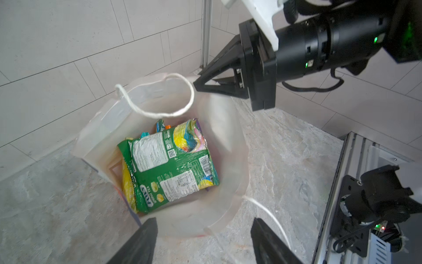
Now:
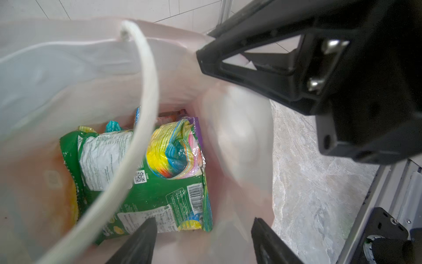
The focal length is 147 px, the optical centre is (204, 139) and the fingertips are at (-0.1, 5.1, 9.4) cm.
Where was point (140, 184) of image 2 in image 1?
[173, 158]
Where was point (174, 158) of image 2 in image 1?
[189, 140]
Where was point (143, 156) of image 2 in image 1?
[172, 141]
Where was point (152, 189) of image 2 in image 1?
[180, 160]
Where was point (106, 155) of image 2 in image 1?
[150, 146]
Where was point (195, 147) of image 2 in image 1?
[199, 135]
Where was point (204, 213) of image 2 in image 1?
[212, 173]
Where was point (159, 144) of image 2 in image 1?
[179, 133]
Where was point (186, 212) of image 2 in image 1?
[201, 174]
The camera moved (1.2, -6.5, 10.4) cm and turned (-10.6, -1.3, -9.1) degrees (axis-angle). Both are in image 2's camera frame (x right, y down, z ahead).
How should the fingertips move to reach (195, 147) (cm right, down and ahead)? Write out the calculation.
Same point in image 1: (199, 135)
Lens distortion: small
Without the rotation = (199, 135) rotated by (10.6, 1.3, 9.1) degrees = (205, 107)
Disparity in y = 107 - 147 = -40 px
Pixels from centre = 107 - 139 = -32 px
Depth = (focal length * move down - pixels from centre * move ahead) / disparity = (147 * (-6.5) - (-32) * 10.4) / (-40) = (-955.5 - (-332.8)) / (-40) = -622.7 / (-40) = 15.6 cm
Right of the camera: about -1.0 cm
Down from the camera: about 0.7 cm
Offset = (right, down, depth) - fingertips = (-1.0, 0.7, 15.6) - (-0.1, 5.1, 9.4) = (-0.9, -4.4, 6.2) cm
Between the fingers? no
